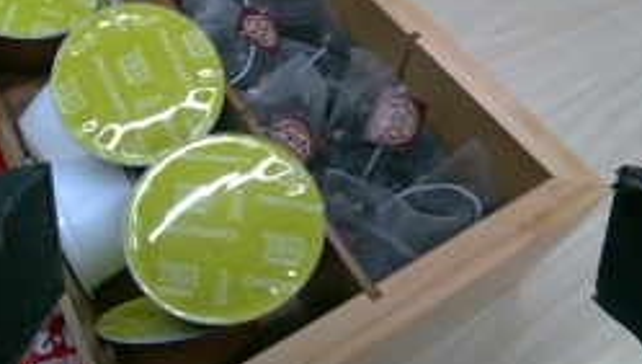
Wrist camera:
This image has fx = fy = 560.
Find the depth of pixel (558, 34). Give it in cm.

31.5 centimeters

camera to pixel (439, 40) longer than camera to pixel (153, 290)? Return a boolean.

true

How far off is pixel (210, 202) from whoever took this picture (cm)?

14.9 centimeters

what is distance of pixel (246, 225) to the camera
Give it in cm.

14.7 centimeters

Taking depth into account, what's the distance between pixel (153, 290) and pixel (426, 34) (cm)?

12.8 centimeters

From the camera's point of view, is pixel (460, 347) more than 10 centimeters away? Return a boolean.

true

